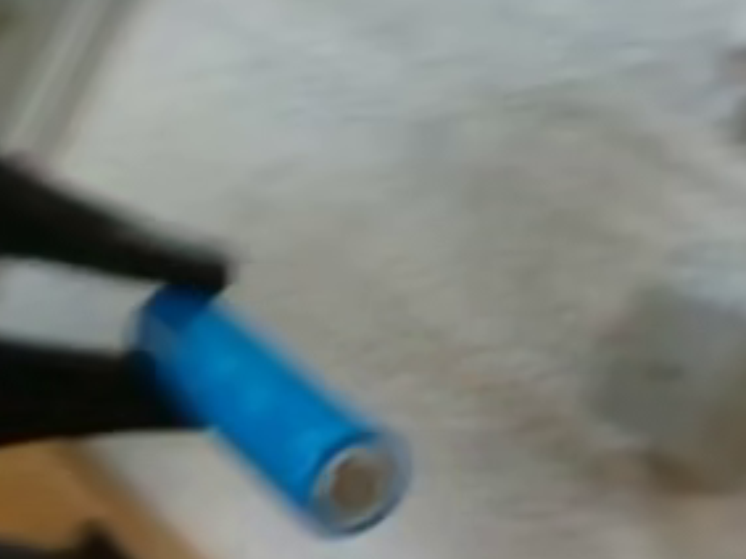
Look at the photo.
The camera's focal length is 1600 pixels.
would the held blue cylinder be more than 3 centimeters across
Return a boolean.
false
